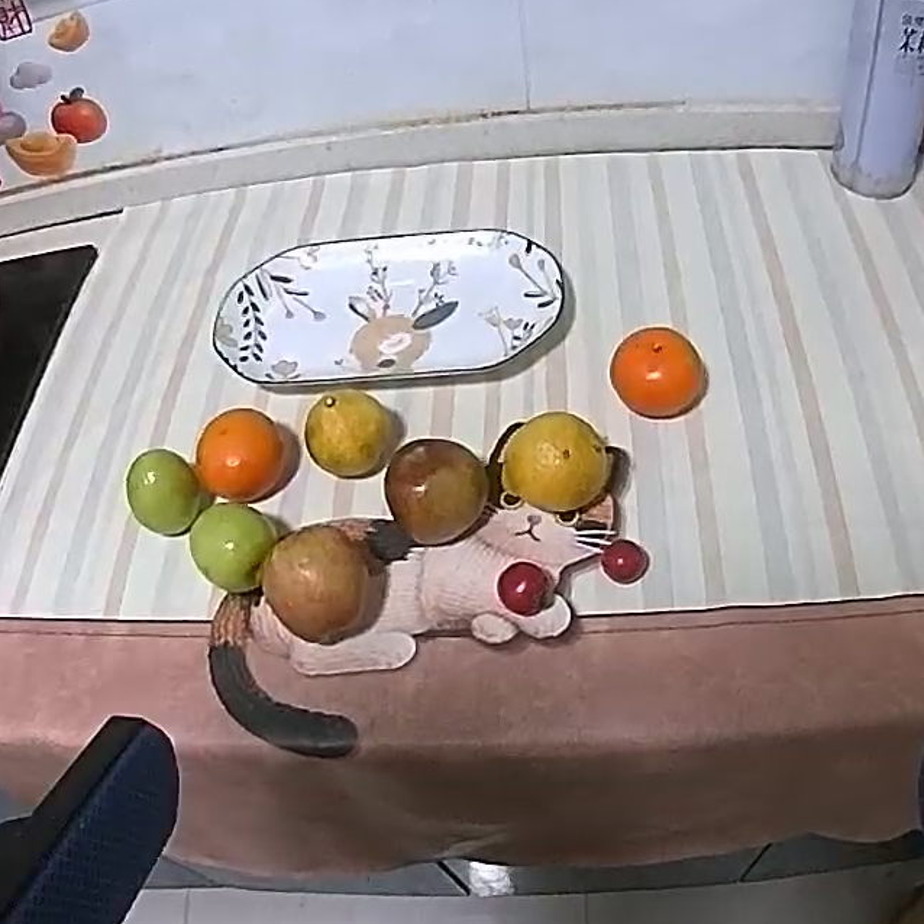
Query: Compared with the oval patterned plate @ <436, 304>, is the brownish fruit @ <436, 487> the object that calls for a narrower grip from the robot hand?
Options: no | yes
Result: yes
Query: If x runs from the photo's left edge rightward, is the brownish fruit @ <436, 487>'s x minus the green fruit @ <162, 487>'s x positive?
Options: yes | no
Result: yes
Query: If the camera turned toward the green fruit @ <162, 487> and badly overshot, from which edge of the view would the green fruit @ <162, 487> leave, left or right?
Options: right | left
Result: right
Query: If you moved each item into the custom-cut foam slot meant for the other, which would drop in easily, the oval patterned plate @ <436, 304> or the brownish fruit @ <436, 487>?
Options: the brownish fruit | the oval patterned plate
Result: the brownish fruit
